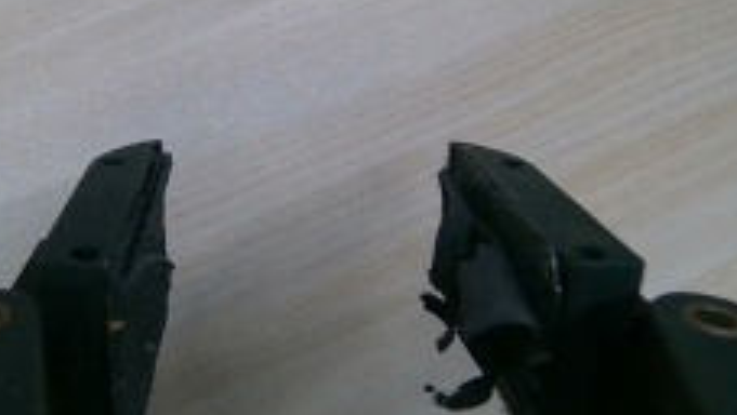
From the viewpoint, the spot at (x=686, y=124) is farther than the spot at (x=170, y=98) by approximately 1.2 inches.
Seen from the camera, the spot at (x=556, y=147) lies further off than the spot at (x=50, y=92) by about 1.0 inches.
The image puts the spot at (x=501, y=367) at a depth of 3.5 inches.
